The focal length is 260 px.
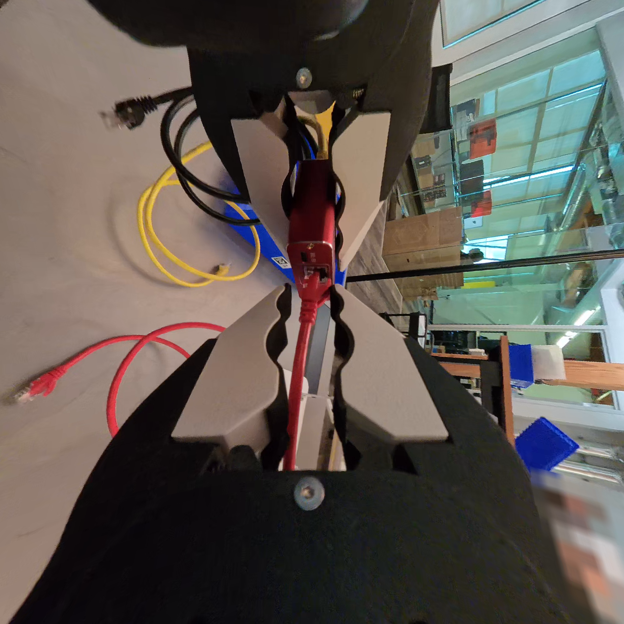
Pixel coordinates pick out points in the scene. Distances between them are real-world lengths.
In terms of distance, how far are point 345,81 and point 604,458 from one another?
487.0 centimetres

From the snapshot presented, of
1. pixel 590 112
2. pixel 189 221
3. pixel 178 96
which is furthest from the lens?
pixel 590 112

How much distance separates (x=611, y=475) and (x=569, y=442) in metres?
3.111

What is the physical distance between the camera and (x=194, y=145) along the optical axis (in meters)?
0.397

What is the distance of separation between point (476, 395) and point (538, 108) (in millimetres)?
4624

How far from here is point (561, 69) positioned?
11.839ft

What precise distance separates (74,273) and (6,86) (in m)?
0.170

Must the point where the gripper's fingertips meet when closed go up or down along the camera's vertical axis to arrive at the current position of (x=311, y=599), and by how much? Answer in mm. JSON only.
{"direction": "down", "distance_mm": 57}

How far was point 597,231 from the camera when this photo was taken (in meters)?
3.368

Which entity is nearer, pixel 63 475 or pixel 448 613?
pixel 448 613

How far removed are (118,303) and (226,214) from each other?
20.7cm

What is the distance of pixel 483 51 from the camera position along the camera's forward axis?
12.294 ft

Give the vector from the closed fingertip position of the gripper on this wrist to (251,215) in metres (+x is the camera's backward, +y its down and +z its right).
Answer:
(-0.268, -0.140, -0.098)

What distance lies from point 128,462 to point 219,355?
1.39 inches

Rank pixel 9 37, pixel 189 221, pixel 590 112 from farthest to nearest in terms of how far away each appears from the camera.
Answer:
pixel 590 112
pixel 189 221
pixel 9 37

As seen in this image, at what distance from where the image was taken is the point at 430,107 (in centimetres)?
132.1

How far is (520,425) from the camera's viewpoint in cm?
349.2

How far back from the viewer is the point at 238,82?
10.2 cm

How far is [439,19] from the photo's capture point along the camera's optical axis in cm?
357.1

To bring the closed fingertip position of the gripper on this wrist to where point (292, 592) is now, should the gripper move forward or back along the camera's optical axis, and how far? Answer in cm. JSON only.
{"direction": "back", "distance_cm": 11.4}

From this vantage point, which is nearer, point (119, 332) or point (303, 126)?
point (303, 126)

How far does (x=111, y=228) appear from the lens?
0.303 m

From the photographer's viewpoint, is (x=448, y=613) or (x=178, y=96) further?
(x=178, y=96)

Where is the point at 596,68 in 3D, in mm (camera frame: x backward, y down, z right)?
(-3520, -3275, 3826)

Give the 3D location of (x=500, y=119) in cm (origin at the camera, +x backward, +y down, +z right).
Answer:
(-431.9, -318.2, 311.8)

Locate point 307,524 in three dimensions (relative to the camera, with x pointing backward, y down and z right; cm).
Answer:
(-4.5, 3.7, -0.1)

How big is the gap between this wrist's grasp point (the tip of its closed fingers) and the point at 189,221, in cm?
32.0
